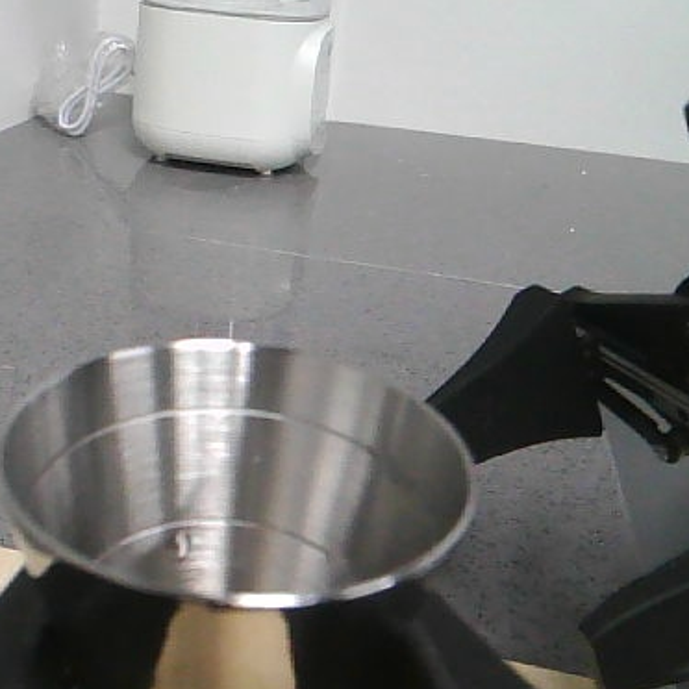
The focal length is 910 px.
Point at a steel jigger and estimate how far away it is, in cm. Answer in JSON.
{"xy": [223, 491], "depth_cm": 11.8}
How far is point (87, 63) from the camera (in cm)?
112.1
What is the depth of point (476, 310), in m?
0.700
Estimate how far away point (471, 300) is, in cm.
71.5
